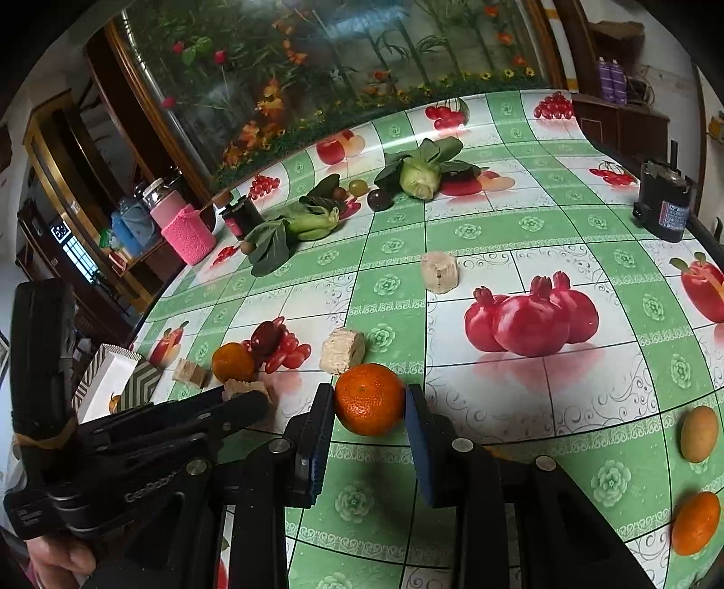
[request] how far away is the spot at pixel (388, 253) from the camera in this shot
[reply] 9.4 inches.
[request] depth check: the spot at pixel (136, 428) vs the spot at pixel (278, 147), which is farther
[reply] The spot at pixel (278, 147).
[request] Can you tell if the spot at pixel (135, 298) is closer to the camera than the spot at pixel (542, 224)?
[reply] Nope.
